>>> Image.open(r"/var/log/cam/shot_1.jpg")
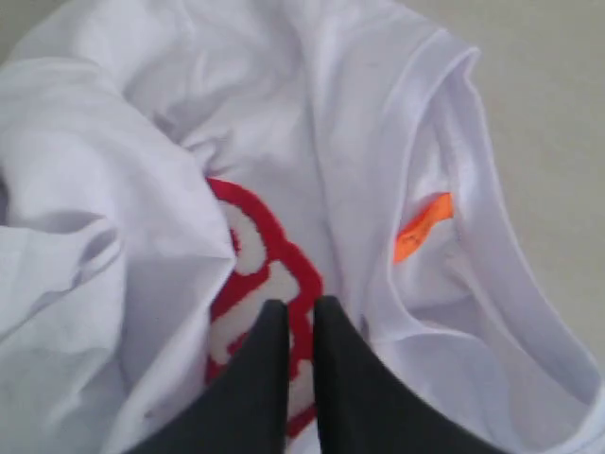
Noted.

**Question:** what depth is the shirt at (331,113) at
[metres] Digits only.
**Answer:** 0.253

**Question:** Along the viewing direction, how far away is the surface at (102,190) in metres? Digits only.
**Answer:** 0.258

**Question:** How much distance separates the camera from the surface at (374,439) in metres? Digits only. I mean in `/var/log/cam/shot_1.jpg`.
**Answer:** 0.062

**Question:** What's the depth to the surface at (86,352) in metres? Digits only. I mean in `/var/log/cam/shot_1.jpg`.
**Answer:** 0.260

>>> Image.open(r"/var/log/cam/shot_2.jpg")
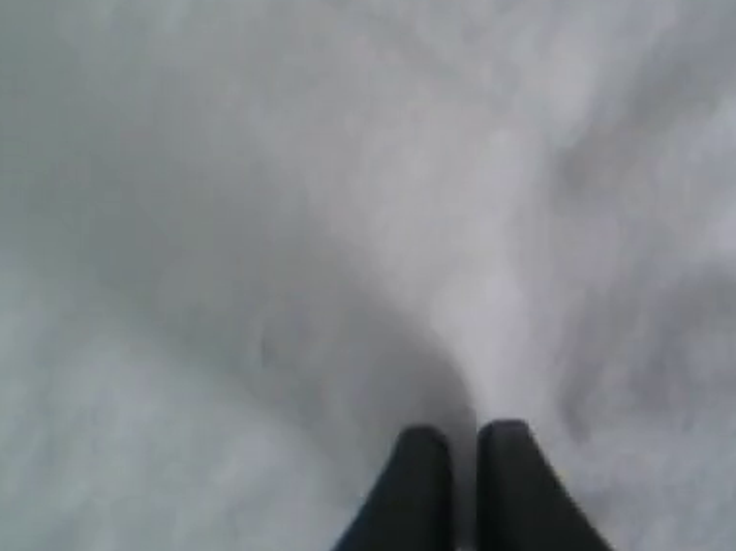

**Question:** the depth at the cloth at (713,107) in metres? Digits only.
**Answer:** 0.108

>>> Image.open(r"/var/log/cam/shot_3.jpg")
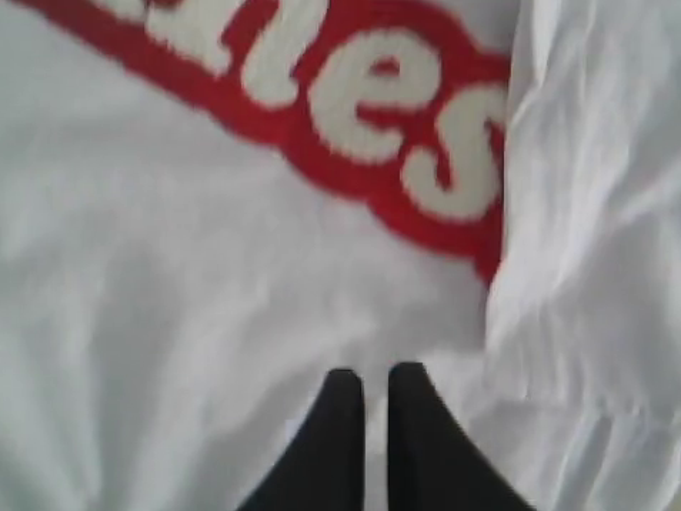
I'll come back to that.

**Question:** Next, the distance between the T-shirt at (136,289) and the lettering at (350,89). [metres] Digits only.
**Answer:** 0.095

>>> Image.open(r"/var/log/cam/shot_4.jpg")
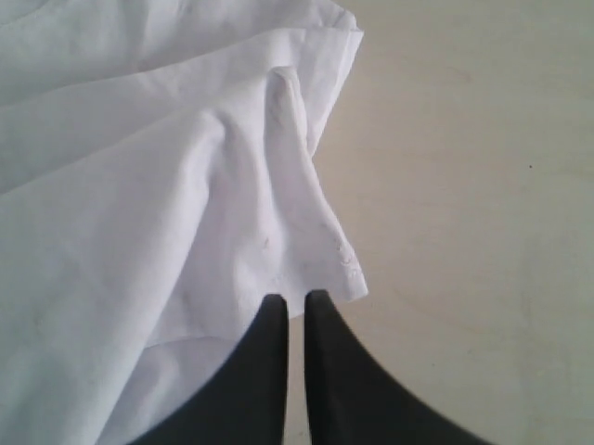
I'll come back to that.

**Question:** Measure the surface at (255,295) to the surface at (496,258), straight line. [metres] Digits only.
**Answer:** 0.121

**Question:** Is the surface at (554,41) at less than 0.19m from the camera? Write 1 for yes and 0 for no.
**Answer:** 0

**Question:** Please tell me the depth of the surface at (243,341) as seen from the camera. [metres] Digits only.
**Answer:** 0.091

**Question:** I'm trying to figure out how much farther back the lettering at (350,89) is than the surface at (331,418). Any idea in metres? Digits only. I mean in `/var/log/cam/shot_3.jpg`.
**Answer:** 0.123

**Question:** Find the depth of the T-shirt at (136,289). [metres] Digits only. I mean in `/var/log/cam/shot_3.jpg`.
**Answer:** 0.234

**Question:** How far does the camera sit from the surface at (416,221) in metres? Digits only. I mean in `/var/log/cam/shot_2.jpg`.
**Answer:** 0.123

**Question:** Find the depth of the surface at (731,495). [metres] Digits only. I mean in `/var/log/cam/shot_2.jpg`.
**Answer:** 0.116

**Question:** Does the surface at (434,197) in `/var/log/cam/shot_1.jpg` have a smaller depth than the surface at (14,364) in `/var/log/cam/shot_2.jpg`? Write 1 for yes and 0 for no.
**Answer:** 0

